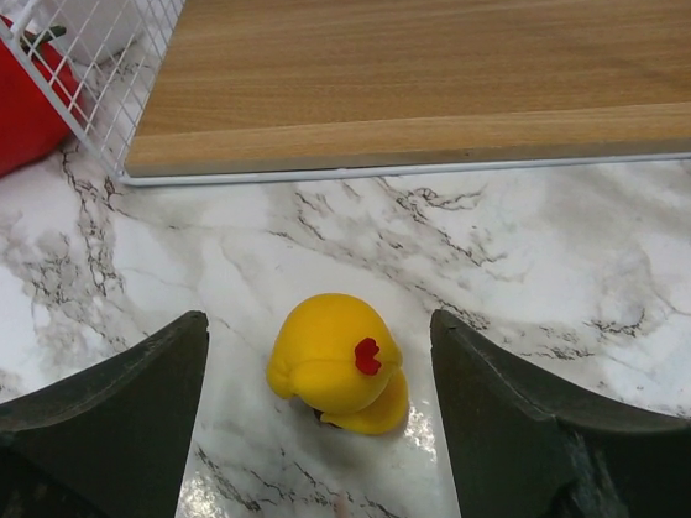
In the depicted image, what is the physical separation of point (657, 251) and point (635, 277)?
0.01 meters

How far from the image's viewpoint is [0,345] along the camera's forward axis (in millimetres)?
203

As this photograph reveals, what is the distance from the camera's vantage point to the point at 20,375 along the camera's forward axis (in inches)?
7.65

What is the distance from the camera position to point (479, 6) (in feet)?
0.83

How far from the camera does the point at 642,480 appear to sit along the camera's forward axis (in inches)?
2.02

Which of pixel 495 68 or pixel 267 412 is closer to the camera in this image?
pixel 267 412

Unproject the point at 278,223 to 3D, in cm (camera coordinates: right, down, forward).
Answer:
(-3.0, -1.6, 21.6)

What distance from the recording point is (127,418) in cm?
9.2

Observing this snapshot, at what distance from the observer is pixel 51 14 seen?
0.26 meters

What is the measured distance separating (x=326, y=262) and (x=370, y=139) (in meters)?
0.06

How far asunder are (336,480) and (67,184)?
201 millimetres

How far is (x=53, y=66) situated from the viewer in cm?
25.2

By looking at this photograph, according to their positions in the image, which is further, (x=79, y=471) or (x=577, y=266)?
(x=577, y=266)

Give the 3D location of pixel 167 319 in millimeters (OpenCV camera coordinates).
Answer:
(-73, 25, 198)

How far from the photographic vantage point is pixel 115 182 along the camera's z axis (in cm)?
24.4

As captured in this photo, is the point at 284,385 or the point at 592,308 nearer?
the point at 284,385

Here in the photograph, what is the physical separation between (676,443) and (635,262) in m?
0.16

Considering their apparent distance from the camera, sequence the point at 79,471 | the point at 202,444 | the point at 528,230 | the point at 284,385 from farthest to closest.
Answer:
the point at 528,230 > the point at 202,444 > the point at 284,385 > the point at 79,471

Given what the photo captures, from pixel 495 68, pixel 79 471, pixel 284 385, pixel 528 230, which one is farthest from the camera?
pixel 495 68

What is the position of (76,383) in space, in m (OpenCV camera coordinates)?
(-0.051, 0.024, 0.091)

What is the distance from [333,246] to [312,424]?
7.3 centimetres

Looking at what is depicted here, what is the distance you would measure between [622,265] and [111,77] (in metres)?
0.27

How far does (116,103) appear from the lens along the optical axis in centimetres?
27.5
